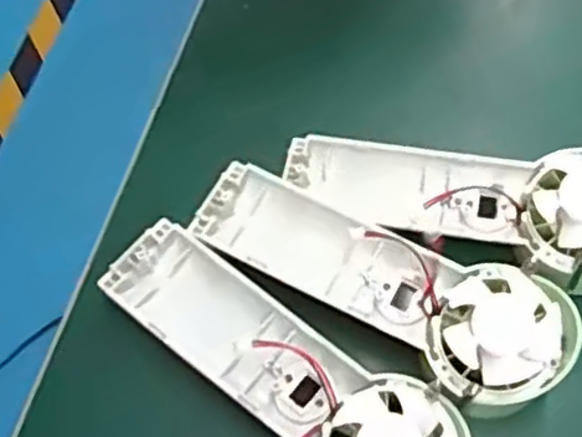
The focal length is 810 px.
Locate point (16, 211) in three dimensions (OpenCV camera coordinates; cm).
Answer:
(-36.9, -0.8, 119.5)

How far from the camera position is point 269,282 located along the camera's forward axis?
0.361 m

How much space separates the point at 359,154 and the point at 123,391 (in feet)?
0.504

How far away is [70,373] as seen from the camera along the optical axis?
1.230 feet

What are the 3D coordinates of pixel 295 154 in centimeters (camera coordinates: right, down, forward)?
(0.5, -3.1, 40.0)

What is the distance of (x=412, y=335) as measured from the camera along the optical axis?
0.348m

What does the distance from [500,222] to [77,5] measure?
1.106 meters

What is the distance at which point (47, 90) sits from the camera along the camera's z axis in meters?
1.271

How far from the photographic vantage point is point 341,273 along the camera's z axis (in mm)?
369

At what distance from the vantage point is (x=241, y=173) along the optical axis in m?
0.383

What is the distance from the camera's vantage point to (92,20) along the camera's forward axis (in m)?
1.315

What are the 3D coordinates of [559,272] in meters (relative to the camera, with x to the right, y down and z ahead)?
(0.121, 0.024, 0.347)

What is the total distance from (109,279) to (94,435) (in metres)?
0.069

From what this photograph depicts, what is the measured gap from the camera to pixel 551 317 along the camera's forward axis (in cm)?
32.7

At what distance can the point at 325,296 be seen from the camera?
1.181 feet

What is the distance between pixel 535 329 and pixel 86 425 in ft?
0.655
